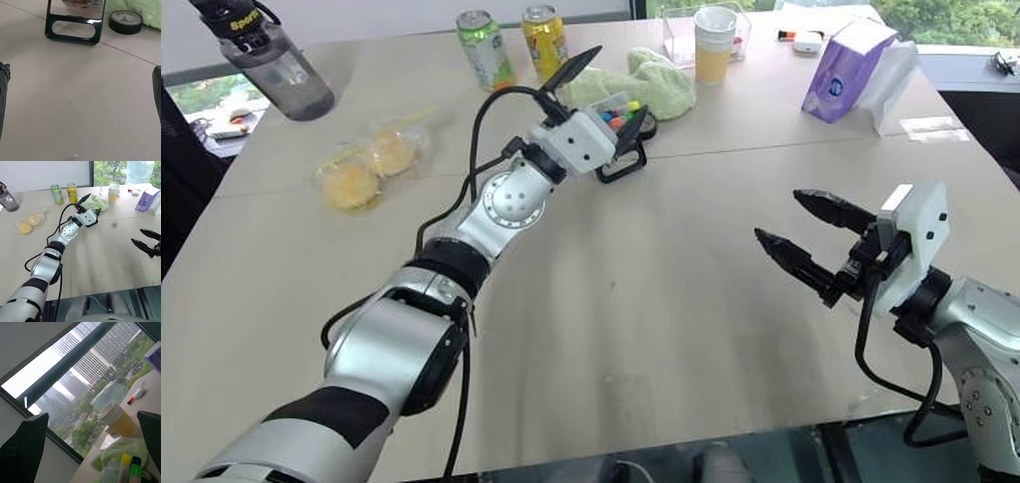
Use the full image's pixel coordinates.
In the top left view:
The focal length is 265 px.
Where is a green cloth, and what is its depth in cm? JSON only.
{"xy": [157, 3], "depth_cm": 37.7}
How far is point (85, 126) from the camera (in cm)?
23.9
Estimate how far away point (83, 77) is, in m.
0.30
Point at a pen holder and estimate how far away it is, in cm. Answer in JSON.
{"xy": [75, 5], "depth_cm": 38.6}
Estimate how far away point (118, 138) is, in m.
0.23
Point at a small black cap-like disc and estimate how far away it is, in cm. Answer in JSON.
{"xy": [125, 21], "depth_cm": 37.5}
